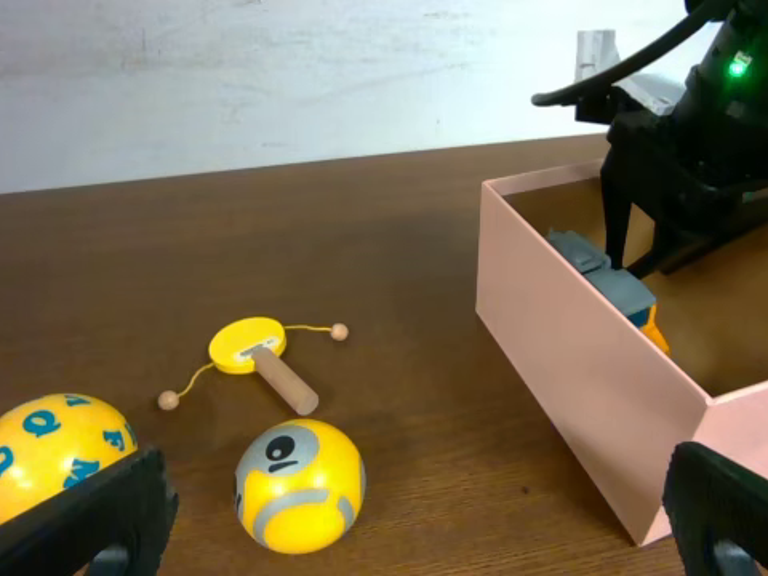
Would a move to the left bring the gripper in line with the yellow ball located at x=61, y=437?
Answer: Yes
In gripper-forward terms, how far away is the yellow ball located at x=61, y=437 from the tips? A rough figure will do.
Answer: That'd be 4 inches.
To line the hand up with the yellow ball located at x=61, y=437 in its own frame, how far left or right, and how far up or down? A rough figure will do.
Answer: You'd move 6 inches left and 3 inches down.
